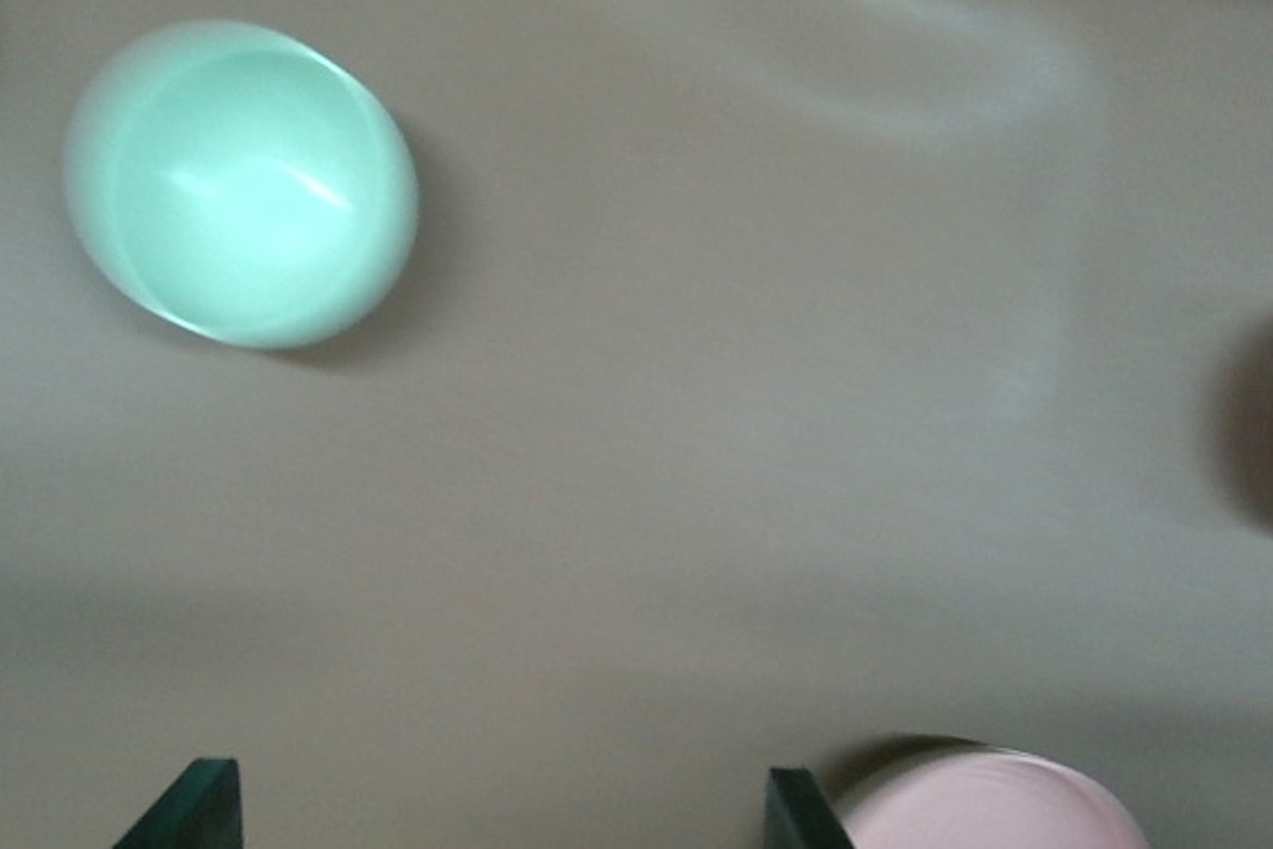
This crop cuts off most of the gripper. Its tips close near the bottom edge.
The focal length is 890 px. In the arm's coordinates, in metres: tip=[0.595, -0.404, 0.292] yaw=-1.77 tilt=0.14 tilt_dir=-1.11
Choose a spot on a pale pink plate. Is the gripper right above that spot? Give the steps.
Pale pink plate: at (1012, 847)
Where the gripper would land: (477, 600)
Offset right in the picture ≈ 0.279 m
Offset up in the picture ≈ -0.140 m
Picture right, in the arm's axes = (cos(yaw), sin(yaw)) = (cos(-1.77), sin(-1.77)) = (-0.198, -0.980)
Picture up, in the arm's axes = (-sin(yaw), cos(yaw)) = (0.980, -0.198)
Move = offset right × picture right + offset up × picture up = 0.279 × (-0.198, -0.980) + (-0.140) × (0.980, -0.198) = (-0.192, -0.246) m
Target = tip + move = (0.595, -0.404) + (-0.192, -0.246) = (0.403, -0.650) m
Distance to move = √((-0.192)² + (-0.246)²) = 0.312 m
Lined up (within 0.02 m)? 0.312 ≥ 0.02, so no
